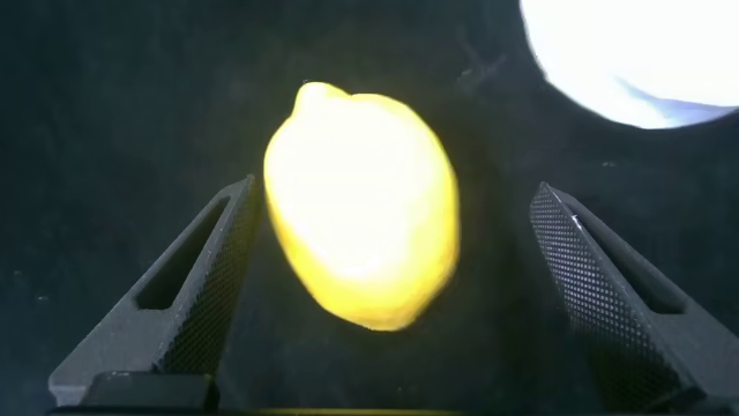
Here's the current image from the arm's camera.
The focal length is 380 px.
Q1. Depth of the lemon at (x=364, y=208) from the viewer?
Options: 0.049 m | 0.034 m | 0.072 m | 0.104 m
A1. 0.104 m

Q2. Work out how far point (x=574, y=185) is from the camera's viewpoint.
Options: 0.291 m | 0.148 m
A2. 0.148 m

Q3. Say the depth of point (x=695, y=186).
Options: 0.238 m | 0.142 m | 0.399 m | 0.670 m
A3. 0.142 m

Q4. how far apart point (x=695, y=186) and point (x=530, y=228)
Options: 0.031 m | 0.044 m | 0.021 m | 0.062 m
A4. 0.062 m

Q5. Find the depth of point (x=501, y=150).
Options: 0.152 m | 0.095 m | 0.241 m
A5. 0.152 m

